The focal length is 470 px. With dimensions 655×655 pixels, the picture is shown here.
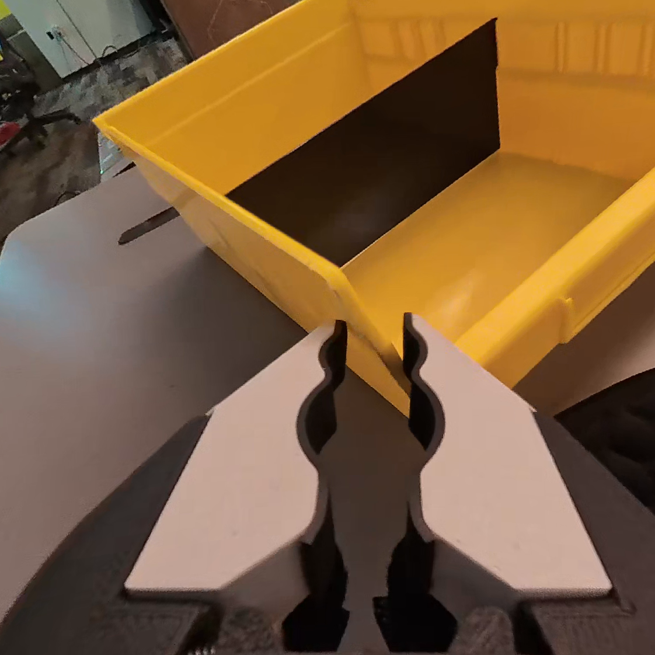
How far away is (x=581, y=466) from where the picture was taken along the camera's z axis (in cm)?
7.6

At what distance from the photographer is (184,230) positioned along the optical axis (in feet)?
1.371

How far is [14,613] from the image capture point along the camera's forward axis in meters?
0.064

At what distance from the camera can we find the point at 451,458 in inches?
3.16

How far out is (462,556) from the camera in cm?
6.3

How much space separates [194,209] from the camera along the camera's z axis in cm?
23.8

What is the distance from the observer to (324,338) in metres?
0.121

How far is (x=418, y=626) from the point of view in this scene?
0.142 meters

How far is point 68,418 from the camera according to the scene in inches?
11.69
